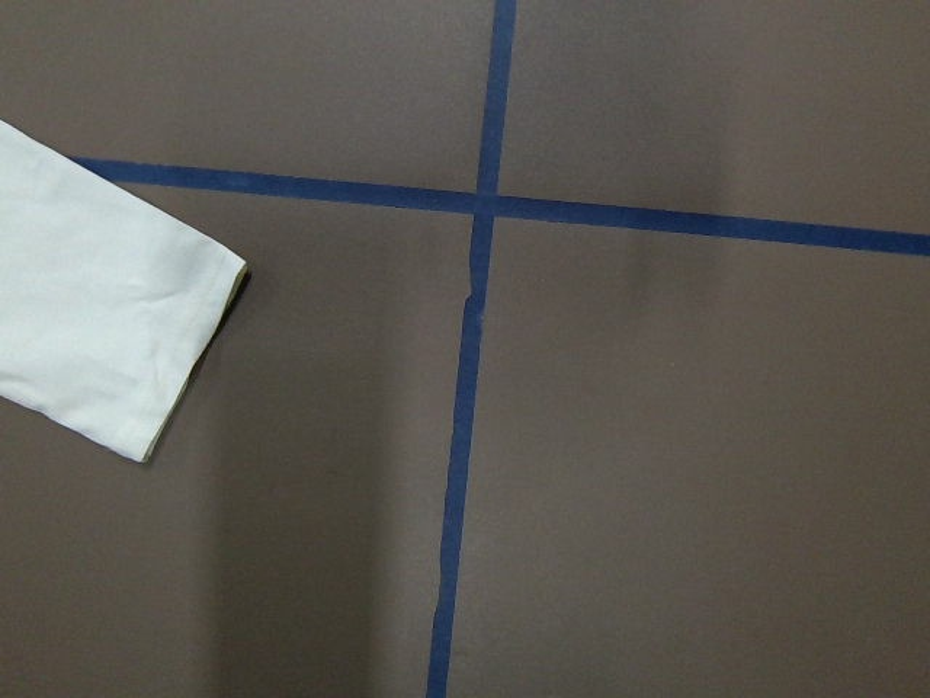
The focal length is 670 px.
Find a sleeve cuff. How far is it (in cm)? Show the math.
Location: (102, 333)
Endpoints: (15, 402), (126, 193)
Apparent span = √((126 - 15)² + (402 - 193)²) = 237 px
Physical span ≈ 12.0 cm
Distance = focal length × physical span / apparent span = 670 × 12.0 / 237 = 33.9 cm
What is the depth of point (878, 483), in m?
0.326
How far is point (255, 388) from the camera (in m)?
0.335
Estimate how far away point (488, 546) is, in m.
0.336
